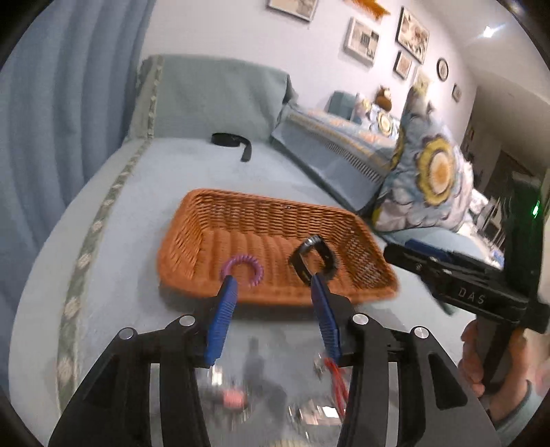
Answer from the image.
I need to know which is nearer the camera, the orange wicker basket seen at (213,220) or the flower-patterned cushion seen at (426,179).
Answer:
orange wicker basket
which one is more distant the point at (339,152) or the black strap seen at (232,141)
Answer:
black strap seen at (232,141)
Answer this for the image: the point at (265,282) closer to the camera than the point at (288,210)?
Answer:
Yes
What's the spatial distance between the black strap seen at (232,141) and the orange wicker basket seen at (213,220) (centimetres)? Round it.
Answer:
69
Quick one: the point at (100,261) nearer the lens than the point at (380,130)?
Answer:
Yes
